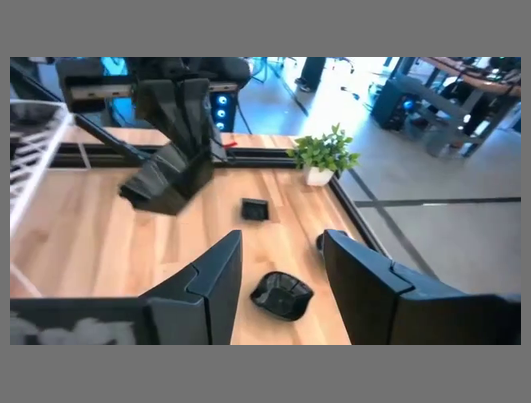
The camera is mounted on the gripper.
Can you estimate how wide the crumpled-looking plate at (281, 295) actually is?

~8.9cm

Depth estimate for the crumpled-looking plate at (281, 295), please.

~44.4cm

